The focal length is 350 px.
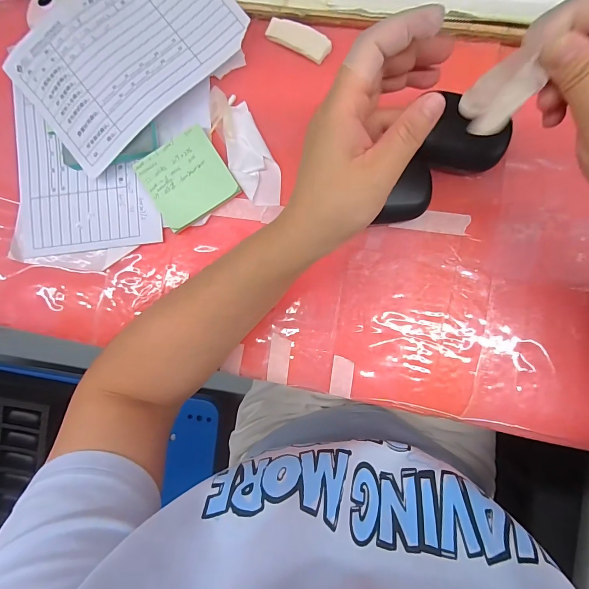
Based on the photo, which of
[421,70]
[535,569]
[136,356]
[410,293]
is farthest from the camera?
[410,293]

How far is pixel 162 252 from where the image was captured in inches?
13.52

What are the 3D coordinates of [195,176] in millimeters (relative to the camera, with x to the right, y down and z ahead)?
(-94, -113, 334)

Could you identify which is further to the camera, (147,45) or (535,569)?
(147,45)

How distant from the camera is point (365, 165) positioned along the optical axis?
0.646 ft

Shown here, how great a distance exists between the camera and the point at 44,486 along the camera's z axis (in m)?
0.21

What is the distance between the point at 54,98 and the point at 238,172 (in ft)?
0.63

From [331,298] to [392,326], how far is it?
61 mm

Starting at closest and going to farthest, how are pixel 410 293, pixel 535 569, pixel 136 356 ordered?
pixel 535 569
pixel 136 356
pixel 410 293

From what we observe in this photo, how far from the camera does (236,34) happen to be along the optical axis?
32.6 centimetres

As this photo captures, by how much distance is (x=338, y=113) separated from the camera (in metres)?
0.19

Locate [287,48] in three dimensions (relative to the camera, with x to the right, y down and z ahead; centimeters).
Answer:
(-0.6, -23.6, 33.5)

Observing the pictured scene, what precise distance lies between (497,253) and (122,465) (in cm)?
34.9

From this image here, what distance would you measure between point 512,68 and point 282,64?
22.1cm

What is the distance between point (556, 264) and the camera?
308mm

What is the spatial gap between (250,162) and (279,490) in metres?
0.28

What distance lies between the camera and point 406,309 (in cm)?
31.8

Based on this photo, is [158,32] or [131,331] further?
[158,32]

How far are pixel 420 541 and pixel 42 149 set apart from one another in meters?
0.47

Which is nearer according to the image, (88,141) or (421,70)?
(421,70)

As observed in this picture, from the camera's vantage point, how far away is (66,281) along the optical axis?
35.2 centimetres

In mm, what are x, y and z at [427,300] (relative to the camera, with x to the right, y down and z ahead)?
(123, 5, 317)

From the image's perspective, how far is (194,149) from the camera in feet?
1.09
